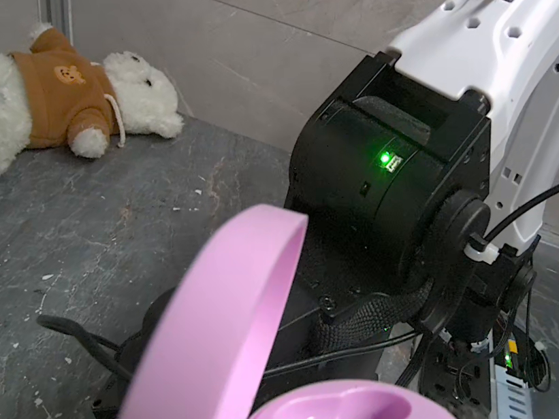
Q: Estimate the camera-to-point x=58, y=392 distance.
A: 16.1 inches
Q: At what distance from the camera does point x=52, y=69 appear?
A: 25.8 inches
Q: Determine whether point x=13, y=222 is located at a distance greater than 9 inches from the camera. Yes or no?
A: Yes
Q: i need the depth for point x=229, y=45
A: 31.5 inches
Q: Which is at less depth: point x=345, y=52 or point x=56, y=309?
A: Point x=56, y=309
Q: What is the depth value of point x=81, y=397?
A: 16.1 inches
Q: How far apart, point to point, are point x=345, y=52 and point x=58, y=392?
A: 22.2 inches
